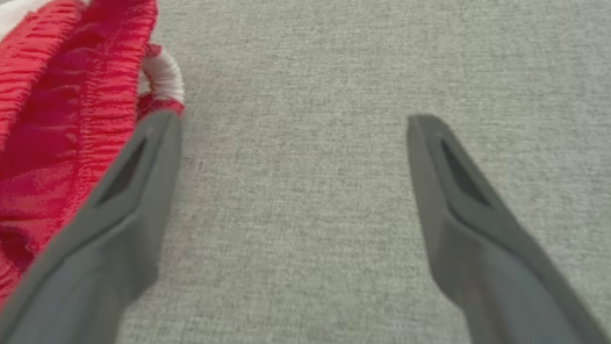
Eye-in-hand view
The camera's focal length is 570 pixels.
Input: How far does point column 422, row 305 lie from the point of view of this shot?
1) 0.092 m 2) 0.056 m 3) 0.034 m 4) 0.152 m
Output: 4
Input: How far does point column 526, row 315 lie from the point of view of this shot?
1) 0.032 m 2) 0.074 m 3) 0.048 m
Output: 2
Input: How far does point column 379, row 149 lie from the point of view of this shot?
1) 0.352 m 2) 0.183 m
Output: 2
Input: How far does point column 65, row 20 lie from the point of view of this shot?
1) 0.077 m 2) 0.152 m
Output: 2
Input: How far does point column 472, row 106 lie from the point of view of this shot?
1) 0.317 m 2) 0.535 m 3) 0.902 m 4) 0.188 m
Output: 4
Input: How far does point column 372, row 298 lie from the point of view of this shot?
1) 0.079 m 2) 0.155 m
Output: 2
